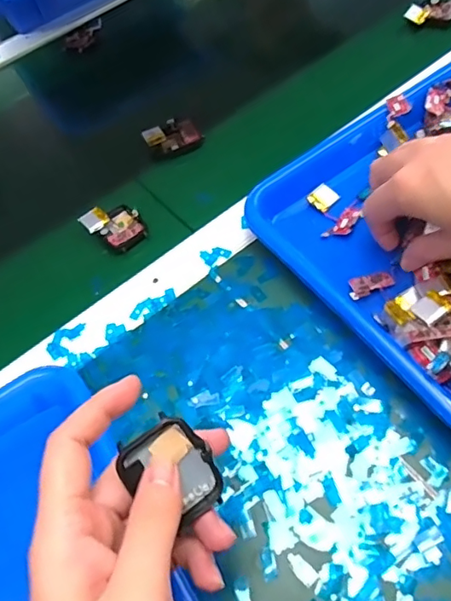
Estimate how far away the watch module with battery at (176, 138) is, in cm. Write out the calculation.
Endpoints: (149, 148), (196, 127)
True size ~ 5.1 cm
Size in pixels = sqrt((196 - 149)**2 + (148 - 127)**2) = 51 px
Focal length ~ 530 px
Distance = focal length * true size / size in pixels = 530 * 5.1 / 51 = 53.0 cm
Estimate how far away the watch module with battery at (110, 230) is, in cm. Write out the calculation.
Endpoints: (96, 206), (127, 250)
True size ~ 4.7 cm
Size in pixels = sqrt((127 - 96)**2 + (250 - 206)**2) = 54 px
Distance = focal length * true size / size in pixels = 530 * 4.7 / 54 = 46.1 cm
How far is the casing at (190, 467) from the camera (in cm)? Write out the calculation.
Endpoints: (135, 437), (205, 513)
True size ~ 4.8 cm
Size in pixels = sqrt((205 - 135)**2 + (513 - 437)**2) = 103 px
Distance = focal length * true size / size in pixels = 530 * 4.8 / 103 = 24.7 cm
